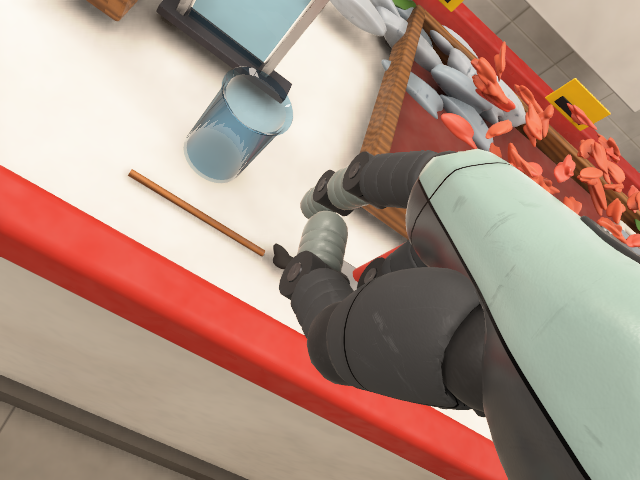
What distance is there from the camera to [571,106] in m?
1.053

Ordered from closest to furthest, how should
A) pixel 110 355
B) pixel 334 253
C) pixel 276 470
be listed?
pixel 334 253
pixel 110 355
pixel 276 470

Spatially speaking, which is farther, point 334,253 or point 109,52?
point 109,52

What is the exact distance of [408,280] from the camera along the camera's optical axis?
10.7 centimetres

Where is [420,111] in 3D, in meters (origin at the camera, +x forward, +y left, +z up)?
(1.003, -0.196, 0.250)

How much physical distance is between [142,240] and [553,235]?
58.2 cm

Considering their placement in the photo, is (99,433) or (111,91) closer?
(111,91)

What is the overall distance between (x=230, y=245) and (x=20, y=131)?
276 mm

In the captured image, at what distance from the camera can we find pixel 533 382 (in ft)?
0.253

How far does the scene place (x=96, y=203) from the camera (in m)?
0.603

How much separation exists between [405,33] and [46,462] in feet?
4.128

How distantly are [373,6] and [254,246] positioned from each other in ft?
1.861

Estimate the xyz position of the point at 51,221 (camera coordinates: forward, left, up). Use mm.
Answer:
(488, 255, 18)

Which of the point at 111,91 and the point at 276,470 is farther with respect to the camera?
the point at 276,470

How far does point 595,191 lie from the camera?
1.074m

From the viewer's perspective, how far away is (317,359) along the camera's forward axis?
0.132m

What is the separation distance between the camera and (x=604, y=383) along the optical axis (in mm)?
70

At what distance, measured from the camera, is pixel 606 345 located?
2.85 inches

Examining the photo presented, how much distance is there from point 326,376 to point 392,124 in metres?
0.767

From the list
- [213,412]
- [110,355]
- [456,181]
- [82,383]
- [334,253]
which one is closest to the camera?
[456,181]

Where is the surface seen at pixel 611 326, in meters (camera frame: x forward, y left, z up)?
(0.074, -0.042, -0.012)

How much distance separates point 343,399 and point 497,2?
215.4 cm

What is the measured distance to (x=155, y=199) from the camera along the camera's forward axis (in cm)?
64.8
